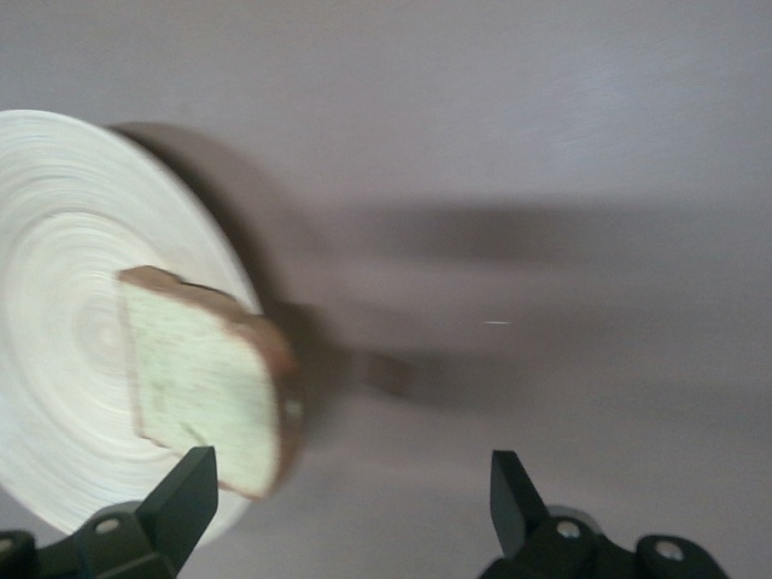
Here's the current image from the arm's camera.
- To bring the bread @ (212, 361) and the gripper together by moving only the gripper, which way should it go in the camera view: right or left?
= left
- Is it true that the part of the plate @ (92, 210) is anywhere but the left half of the image?
= no
